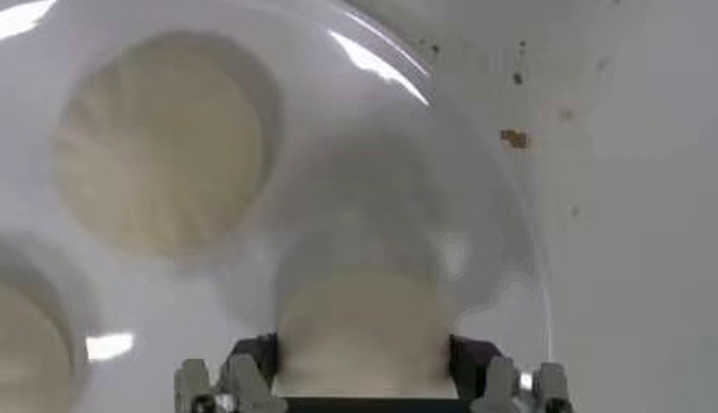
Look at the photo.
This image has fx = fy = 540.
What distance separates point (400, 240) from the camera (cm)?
24.8cm
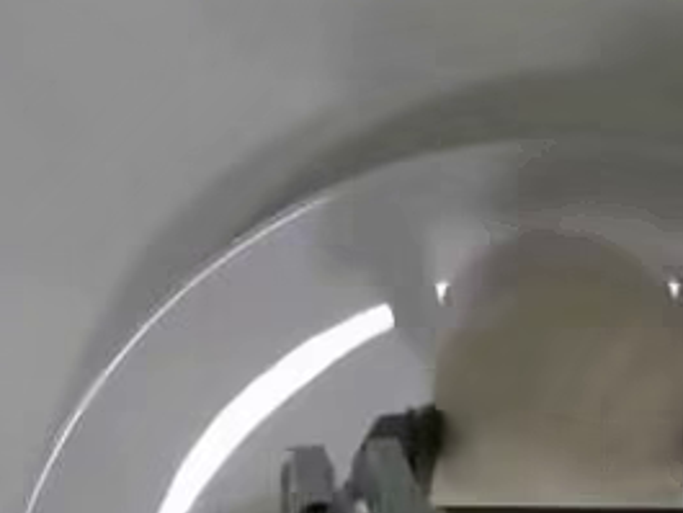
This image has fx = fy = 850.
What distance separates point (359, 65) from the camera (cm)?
25.5cm
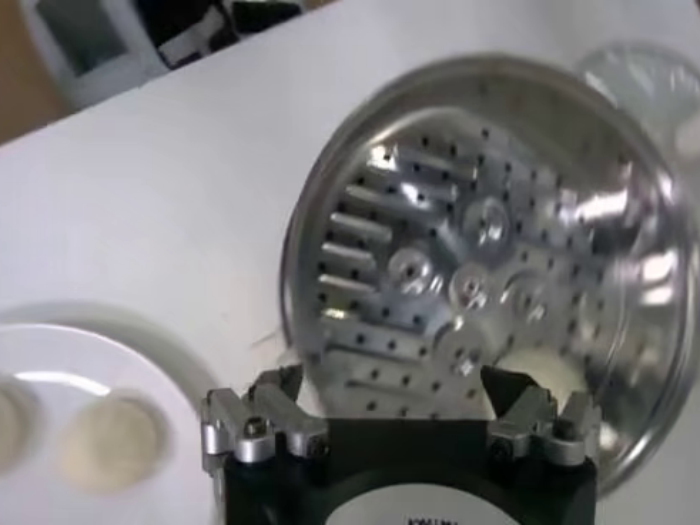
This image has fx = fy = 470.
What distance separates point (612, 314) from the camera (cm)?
37.1cm
